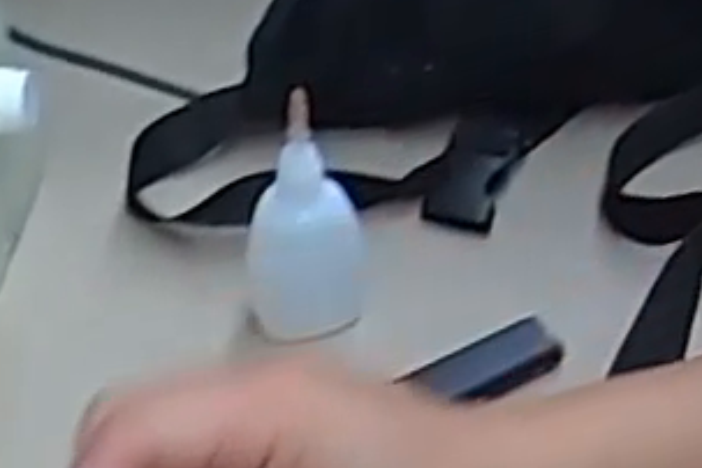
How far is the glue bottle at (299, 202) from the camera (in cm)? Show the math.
Opposite edges: (300, 89), (300, 343)
Real size ≈ 9.3 cm
Size in pixels = 343 − 89 = 254 px
Focal length ≈ 1430 px
Depth = focal length × real size ÷ size in pixels = 1430 × 9.3 ÷ 254 = 52.4 cm
